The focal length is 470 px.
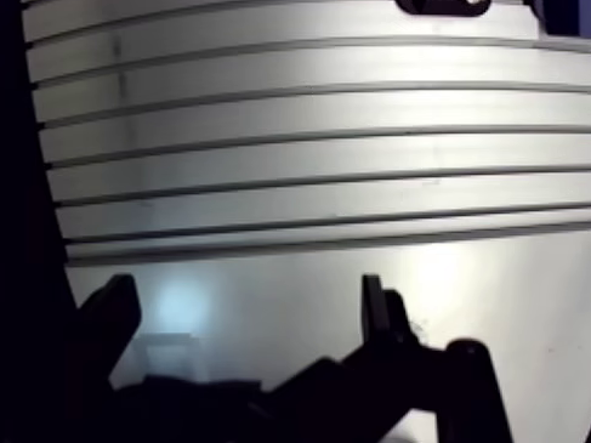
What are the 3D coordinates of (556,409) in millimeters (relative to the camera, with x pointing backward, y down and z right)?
(-640, 314, 431)

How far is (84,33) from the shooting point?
458 millimetres

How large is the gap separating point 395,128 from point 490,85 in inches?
4.84

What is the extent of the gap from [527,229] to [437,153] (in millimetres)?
158

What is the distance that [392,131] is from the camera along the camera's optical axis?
497 mm

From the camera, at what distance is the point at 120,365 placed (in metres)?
0.598

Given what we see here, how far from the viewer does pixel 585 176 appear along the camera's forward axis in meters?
0.502

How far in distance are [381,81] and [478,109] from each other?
0.374ft

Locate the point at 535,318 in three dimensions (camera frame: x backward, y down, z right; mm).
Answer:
(-570, 134, 329)

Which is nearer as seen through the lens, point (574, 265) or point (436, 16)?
point (436, 16)

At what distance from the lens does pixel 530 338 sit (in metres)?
0.582

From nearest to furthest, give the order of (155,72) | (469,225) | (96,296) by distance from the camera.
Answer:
(96,296), (155,72), (469,225)

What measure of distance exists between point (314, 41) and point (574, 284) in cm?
46.2

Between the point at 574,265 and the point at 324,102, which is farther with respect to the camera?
the point at 574,265

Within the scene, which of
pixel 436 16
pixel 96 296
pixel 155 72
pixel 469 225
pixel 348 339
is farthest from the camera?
pixel 348 339

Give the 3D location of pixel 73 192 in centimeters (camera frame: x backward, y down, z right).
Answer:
(-52.2, -3.6, -27.2)

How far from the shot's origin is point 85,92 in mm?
479

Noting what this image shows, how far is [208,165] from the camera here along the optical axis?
0.509 m

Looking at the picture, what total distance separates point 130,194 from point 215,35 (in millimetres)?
208

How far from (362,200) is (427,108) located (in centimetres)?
12.7

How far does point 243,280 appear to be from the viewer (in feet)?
1.787

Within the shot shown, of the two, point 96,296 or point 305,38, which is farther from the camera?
point 305,38

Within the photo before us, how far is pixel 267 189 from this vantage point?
51.8 centimetres
